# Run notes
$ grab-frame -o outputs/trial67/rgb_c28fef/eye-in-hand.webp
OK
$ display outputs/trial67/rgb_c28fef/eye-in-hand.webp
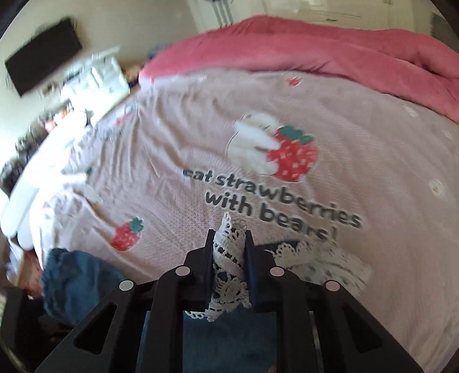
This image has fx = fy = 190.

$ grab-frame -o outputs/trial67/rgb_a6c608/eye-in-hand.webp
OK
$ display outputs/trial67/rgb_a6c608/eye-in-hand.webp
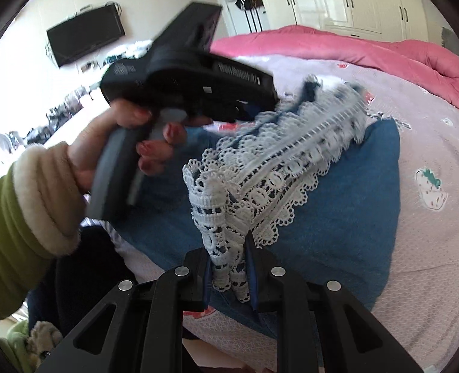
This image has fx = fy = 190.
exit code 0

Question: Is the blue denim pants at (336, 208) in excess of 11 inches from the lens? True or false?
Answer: False.

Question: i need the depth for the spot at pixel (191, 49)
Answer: 3.6 inches.

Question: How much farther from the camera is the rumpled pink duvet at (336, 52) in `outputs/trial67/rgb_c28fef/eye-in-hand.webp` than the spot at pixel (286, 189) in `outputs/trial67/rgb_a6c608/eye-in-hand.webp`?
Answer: 7.5 inches.

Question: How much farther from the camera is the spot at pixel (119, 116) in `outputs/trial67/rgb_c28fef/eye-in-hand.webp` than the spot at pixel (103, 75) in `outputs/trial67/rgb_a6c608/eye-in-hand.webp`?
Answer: 19.6 inches.

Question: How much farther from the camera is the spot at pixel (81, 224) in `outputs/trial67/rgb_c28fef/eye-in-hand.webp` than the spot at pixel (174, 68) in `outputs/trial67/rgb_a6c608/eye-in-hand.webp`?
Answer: 8.0 inches.

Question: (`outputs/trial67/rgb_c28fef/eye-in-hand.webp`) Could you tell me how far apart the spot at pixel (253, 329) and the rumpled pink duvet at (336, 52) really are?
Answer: 23.1 inches.

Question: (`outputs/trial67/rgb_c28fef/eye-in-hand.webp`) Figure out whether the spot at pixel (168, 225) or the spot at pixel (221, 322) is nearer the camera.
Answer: The spot at pixel (221, 322).

